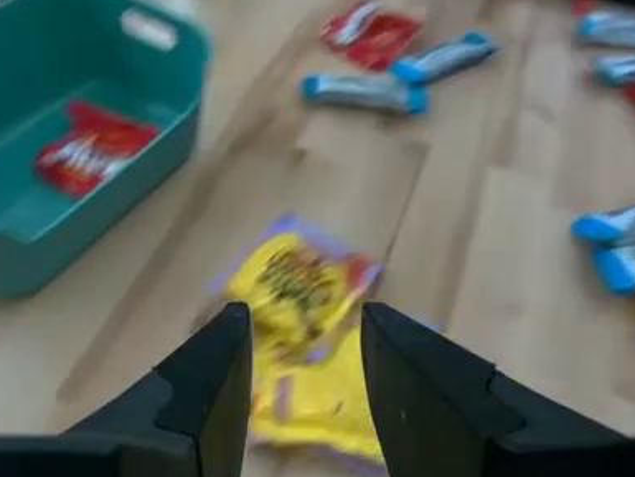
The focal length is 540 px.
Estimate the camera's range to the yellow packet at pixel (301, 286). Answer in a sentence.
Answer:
Measured from the camera, the yellow packet at pixel (301, 286) is 0.291 metres away.
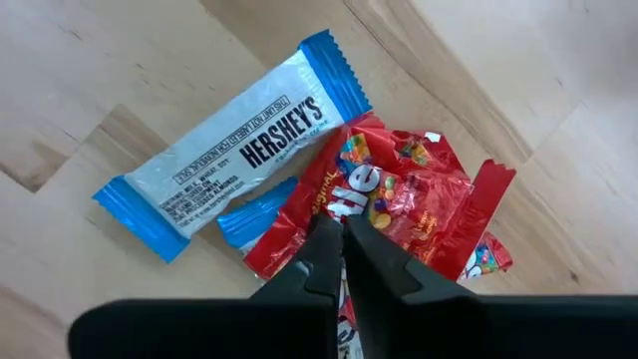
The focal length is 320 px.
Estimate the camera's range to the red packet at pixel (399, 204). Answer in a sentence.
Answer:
Measured from the camera, the red packet at pixel (399, 204) is 0.107 metres away.
